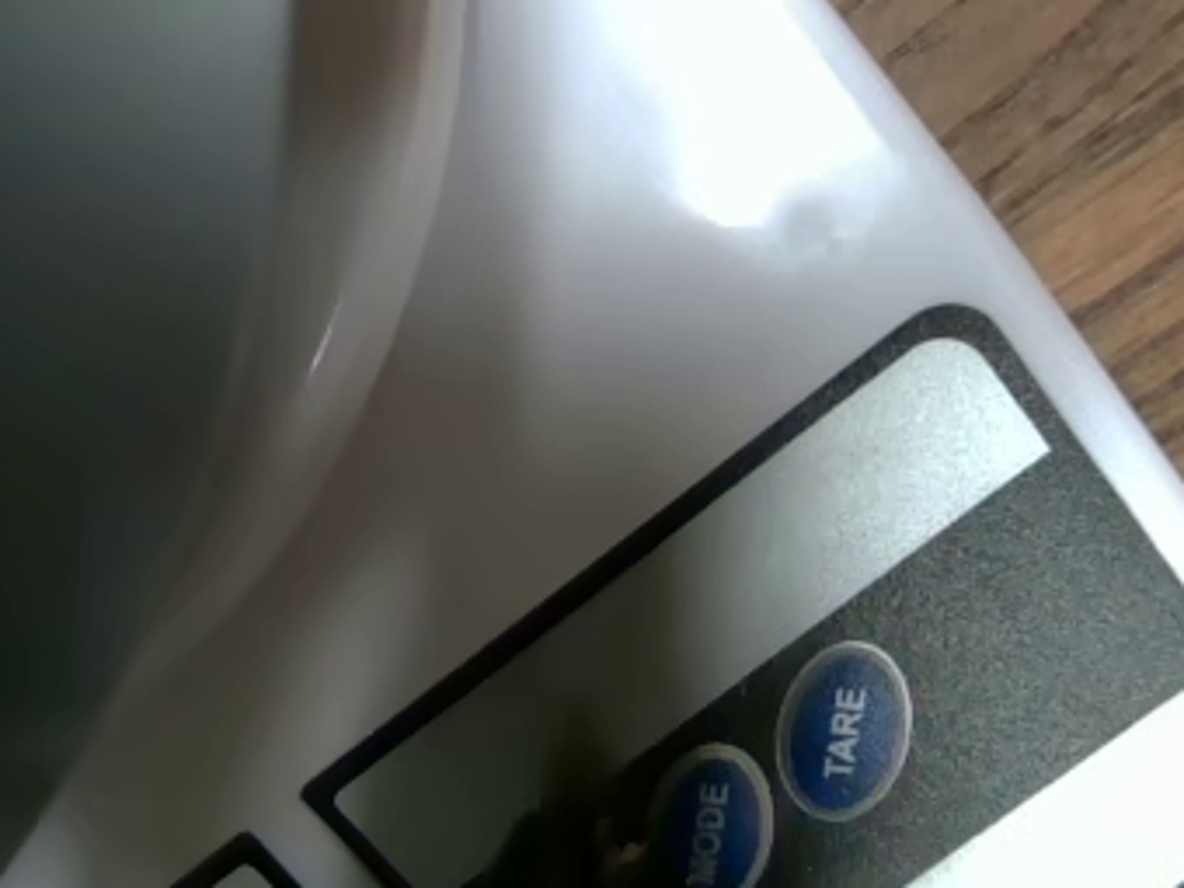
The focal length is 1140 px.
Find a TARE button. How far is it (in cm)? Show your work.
Position in the image: (847, 708)
Endpoints: (844, 645), (844, 820)
Size in the image = 820 - 645 = 175 px
True size: about 1.5 cm
Depth = focal length * true size / size in the image = 1140 * 1.5 / 175 = 9.8 cm
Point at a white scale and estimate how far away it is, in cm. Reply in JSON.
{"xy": [746, 457], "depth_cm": 9.0}
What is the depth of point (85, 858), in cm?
9.6
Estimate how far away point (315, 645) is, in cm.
9.3
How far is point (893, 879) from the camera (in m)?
0.096
